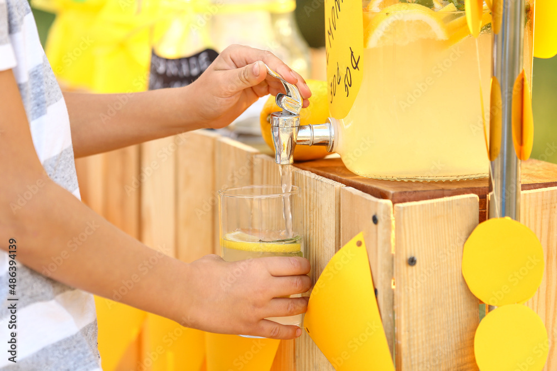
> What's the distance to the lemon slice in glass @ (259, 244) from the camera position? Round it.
64 centimetres
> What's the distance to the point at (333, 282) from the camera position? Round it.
60 centimetres
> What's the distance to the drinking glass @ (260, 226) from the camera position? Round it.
65 centimetres
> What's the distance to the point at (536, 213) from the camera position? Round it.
60 centimetres
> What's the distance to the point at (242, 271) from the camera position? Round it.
61 centimetres
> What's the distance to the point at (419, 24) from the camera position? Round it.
57 centimetres
